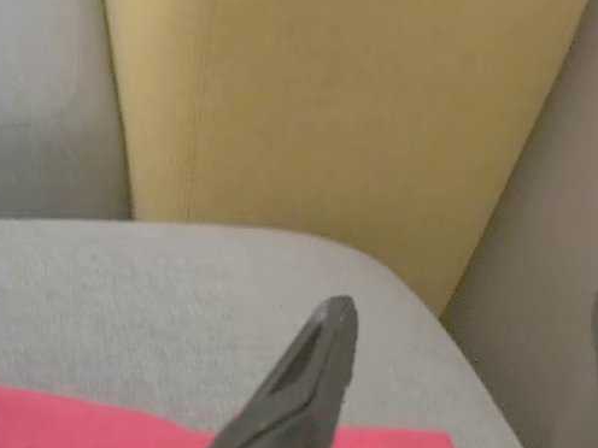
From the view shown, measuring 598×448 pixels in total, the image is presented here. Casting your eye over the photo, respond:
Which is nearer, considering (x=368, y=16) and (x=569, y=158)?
(x=368, y=16)

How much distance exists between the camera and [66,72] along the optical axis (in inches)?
20.59

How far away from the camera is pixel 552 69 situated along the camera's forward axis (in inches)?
18.07

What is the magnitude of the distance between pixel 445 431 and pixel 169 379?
0.362ft

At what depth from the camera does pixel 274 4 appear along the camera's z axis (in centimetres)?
39.7

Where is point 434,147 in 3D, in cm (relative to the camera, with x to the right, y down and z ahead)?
(10.8, -6.3, 47.6)

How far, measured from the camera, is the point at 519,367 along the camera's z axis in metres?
0.586

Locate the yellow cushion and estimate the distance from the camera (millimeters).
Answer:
(345, 3), 395 millimeters

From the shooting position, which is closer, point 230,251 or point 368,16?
point 230,251

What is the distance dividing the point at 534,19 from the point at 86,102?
1.128 ft

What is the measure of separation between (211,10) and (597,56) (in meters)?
0.307

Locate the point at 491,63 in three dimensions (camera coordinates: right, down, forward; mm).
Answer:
(143, -124, 440)

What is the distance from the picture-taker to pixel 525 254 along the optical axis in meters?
0.570

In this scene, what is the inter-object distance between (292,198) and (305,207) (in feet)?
0.047

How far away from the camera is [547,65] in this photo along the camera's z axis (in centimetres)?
45.5

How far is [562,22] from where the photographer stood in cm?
43.2

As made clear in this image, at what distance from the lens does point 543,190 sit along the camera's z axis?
0.540 meters

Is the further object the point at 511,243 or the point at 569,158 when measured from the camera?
the point at 511,243
